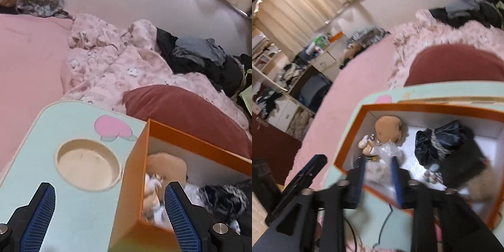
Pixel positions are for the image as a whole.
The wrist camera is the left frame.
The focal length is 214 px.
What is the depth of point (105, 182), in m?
0.238
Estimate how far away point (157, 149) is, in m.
0.246
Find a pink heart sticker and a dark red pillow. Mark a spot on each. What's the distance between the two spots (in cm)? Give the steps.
Pink heart sticker: pixel (111, 128), depth ≈ 31.0 cm
Dark red pillow: pixel (180, 110), depth ≈ 38.2 cm
Offset across the image ≈ 13.2 cm
Depth offset = 38.2 − 31.0 = 7.2 cm
Total distance = √(offset across the image² + depth offset²) = √(13.2² + 7.2²) = 15.0 cm
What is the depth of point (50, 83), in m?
0.638
